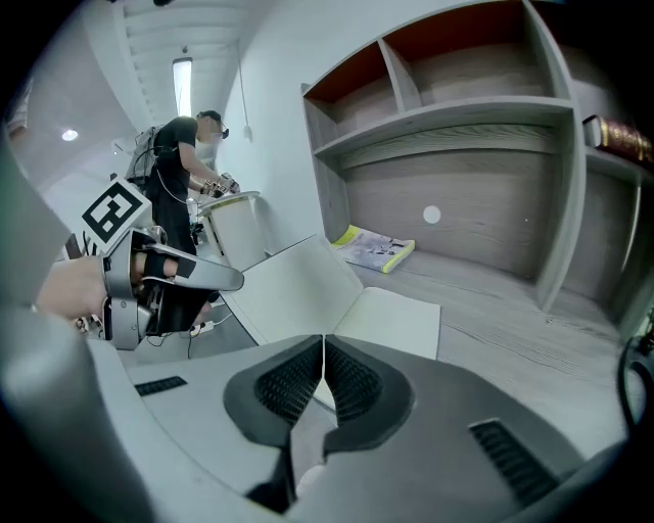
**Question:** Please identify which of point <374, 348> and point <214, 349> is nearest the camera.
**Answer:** point <374, 348>

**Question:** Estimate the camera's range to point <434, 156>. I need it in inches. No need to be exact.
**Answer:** 12 inches

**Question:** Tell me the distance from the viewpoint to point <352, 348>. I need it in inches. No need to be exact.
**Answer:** 3 inches

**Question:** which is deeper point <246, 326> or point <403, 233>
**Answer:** point <403, 233>

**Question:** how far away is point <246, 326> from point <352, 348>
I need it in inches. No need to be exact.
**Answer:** 5 inches

